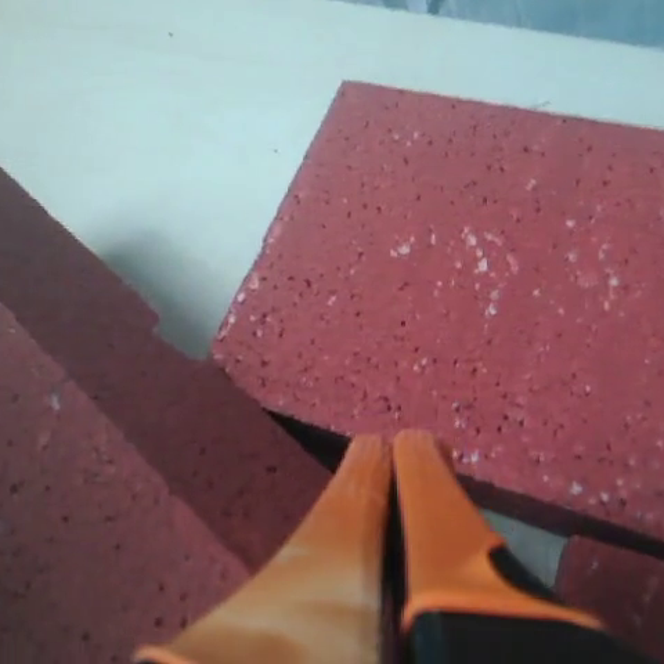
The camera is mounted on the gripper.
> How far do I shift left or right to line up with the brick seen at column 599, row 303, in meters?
Right 0.055 m.
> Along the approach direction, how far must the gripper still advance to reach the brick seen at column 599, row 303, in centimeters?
About 6.9 cm.
